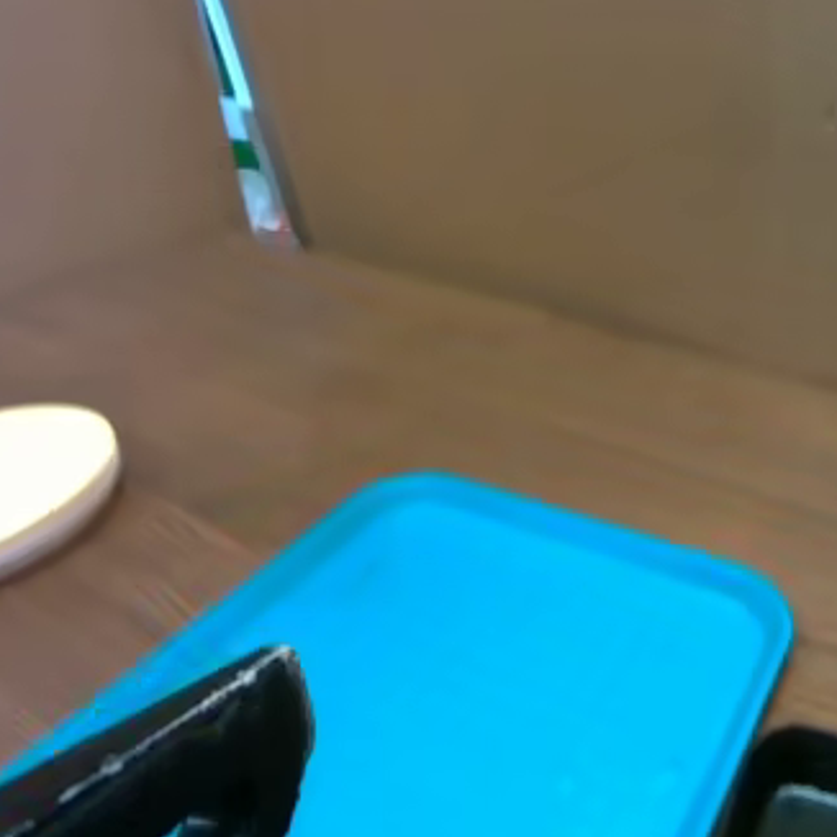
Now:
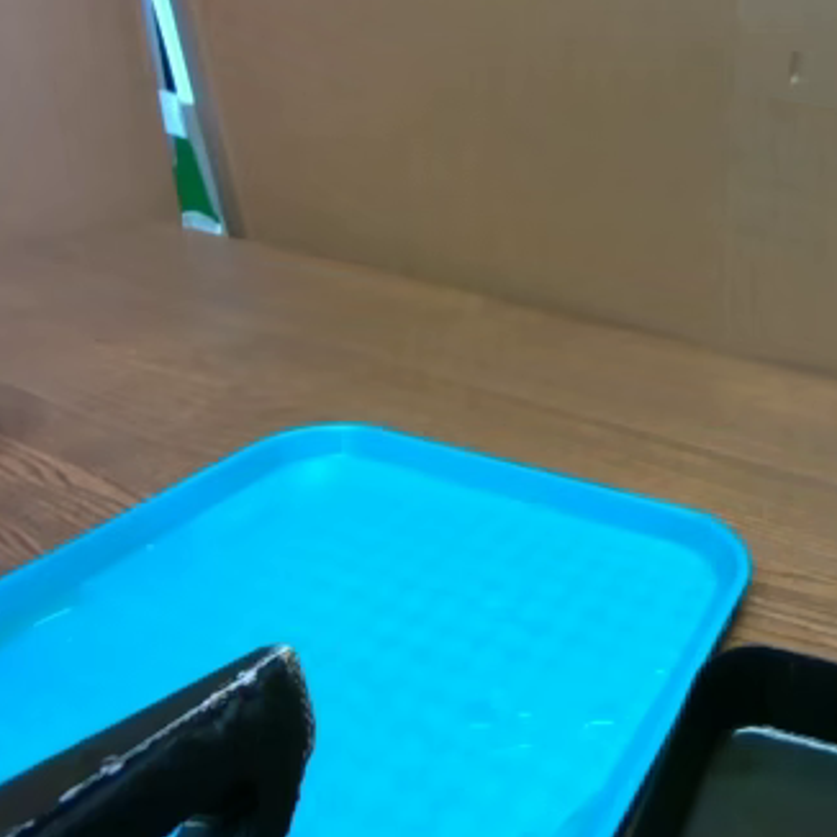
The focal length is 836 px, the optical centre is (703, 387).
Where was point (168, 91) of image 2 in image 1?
[227, 97]
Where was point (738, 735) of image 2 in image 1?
[782, 794]
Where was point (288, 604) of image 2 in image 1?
[394, 664]
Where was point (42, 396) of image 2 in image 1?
[160, 444]
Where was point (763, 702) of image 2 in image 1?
[803, 768]
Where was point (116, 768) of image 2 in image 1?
on the gripper
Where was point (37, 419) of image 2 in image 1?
[161, 470]
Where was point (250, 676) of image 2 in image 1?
on the gripper
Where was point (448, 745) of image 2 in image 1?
[542, 803]
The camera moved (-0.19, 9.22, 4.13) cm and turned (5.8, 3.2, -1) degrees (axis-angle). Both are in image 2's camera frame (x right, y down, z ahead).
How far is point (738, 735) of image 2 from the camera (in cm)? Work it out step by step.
In image 1: (782, 794)
Lens distortion: small
With the camera's turn undone = (782, 794) rotated by (-5.8, -3.2, 1) degrees = (730, 904)
Parallax in y = 904 - 735 = 169 px
Pixels from centre = 904 - 387 = 517 px
Depth = (focal length × move down - pixels from centre × move ahead) / parallax = (836 × 9.22 - 517 × 4.13) / 169 = (7707.92 - 2135.21) / 169 = 5572.71 / 169 = 33.0 cm
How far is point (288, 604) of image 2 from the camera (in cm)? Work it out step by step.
In image 1: (394, 664)
Lens distortion: small
With the camera's turn undone = (394, 664) rotated by (-5.8, -3.2, 1) degrees = (320, 763)
Parallax in y = 763 - 604 = 159 px
Pixels from centre = 763 - 387 = 376 px
Depth = (focal length × move down - pixels from centre × move ahead) / parallax = (836 × 9.22 - 376 × 4.13) / 159 = (7707.92 - 1552.88) / 159 = 6155.04 / 159 = 38.7 cm
